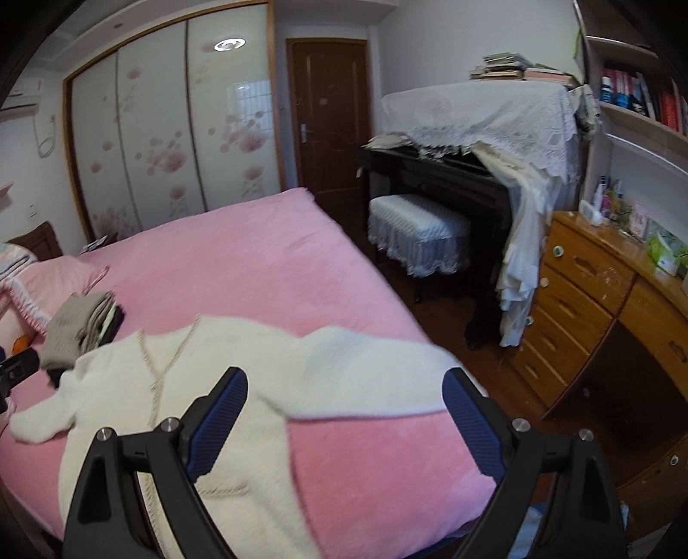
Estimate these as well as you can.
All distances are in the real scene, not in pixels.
**Can you measure the spot at x=316, y=78 to the spot at x=506, y=197?**
251.3 cm

**So is the spot at x=474, y=164 further from the camera than 160 cm, would you say?**
no

**Check whether the distance from the camera to the spot at x=238, y=472 exceeds 20 cm.**
yes

**What's the front-to-back distance from the spot at x=144, y=418 to the spot at x=167, y=153, relative to the camera?**
122.6 cm

